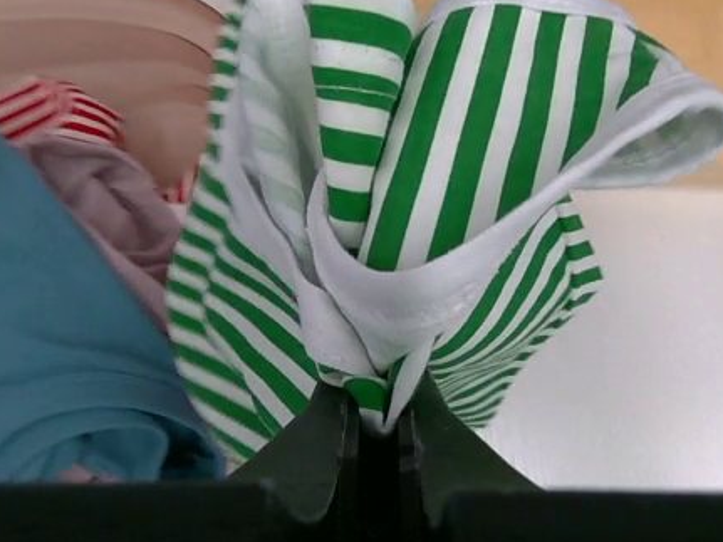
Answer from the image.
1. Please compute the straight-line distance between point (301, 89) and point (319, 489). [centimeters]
Looks like 8 centimeters.
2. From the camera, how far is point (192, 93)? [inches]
Roughly 18 inches.
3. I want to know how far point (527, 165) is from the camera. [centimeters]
About 12 centimeters.
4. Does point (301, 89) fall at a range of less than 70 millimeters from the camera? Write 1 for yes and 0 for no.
0
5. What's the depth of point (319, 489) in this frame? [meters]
The camera is 0.07 meters from point (319, 489).
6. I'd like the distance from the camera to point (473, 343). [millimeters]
138 millimeters.
